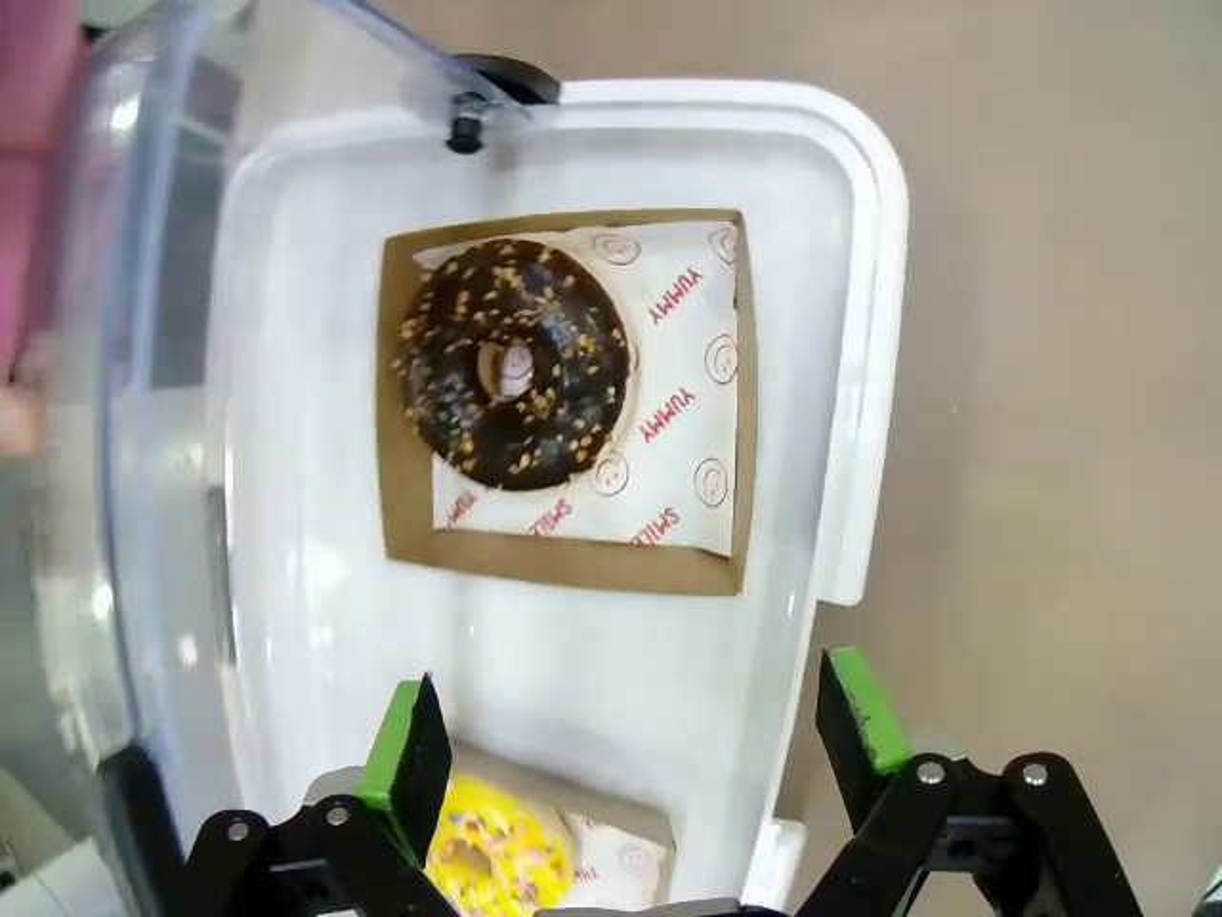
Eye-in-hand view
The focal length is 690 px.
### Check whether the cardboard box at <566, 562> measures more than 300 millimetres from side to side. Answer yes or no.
no

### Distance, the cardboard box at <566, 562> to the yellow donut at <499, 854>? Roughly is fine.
140 millimetres

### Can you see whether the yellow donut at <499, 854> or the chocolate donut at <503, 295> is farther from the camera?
the yellow donut

